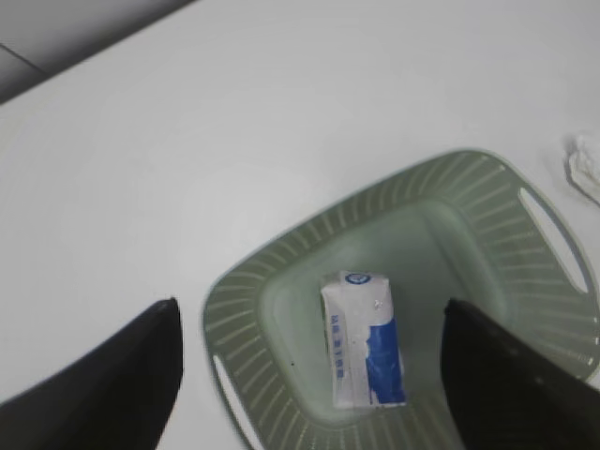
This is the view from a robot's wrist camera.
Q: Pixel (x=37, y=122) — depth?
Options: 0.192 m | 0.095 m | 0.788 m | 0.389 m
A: 0.389 m
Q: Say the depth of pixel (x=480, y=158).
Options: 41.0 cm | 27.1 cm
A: 27.1 cm
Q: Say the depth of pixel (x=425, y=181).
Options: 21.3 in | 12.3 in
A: 12.3 in
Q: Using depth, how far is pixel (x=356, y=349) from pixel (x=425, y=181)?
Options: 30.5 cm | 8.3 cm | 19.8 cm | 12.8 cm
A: 12.8 cm
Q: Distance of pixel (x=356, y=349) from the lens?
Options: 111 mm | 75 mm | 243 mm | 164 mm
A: 243 mm
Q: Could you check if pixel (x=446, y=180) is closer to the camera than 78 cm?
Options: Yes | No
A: Yes
